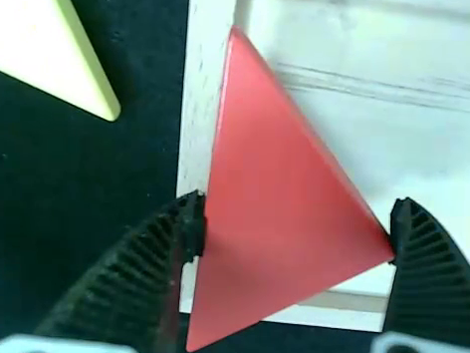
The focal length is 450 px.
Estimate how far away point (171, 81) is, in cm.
12.1
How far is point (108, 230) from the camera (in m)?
0.149
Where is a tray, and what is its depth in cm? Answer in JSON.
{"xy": [438, 63], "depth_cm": 11.9}
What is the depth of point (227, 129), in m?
0.110
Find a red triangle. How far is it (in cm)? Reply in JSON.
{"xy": [269, 213], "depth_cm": 11.8}
